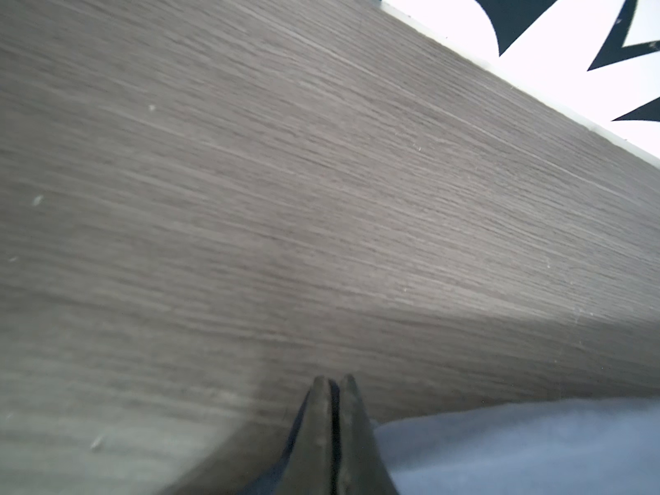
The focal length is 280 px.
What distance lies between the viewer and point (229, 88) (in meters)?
0.133

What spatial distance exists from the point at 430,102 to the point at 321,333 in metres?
0.147

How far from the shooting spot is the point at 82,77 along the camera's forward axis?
0.373ft

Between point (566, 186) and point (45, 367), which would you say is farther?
point (566, 186)

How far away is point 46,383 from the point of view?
0.319 feet

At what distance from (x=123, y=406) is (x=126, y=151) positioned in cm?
9.5

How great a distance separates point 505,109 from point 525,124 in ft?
0.062

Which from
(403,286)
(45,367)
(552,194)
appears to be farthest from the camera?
(552,194)

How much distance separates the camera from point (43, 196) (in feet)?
0.341

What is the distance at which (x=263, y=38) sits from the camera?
0.143 metres

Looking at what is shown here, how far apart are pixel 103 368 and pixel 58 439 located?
0.024 m

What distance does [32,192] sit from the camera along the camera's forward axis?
10.3cm

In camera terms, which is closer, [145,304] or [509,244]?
[145,304]

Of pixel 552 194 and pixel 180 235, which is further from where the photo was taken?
pixel 552 194

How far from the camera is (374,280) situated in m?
0.141

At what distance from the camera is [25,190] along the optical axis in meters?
0.102

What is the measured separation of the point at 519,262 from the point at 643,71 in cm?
18.5

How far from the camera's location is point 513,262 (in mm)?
172

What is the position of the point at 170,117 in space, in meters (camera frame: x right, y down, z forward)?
(-0.072, -0.055, 0.123)

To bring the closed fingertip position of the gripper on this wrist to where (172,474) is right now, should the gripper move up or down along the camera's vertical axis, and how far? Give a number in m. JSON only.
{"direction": "down", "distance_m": 0.032}

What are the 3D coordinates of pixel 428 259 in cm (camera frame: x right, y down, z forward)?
(5.4, 0.6, 15.3)

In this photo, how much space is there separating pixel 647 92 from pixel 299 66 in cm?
28.4

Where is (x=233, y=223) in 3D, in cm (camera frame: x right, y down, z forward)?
(-4.4, -1.0, 12.4)

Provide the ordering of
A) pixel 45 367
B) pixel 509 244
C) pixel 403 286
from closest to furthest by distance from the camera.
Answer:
pixel 45 367, pixel 403 286, pixel 509 244

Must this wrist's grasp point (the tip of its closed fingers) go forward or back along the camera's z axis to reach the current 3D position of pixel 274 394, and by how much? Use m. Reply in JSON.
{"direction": "forward", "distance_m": 0.024}

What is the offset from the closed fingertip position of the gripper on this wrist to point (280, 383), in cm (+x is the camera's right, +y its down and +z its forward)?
(-2.0, 0.7, 2.5)

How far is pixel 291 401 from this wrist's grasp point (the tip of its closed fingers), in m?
0.033
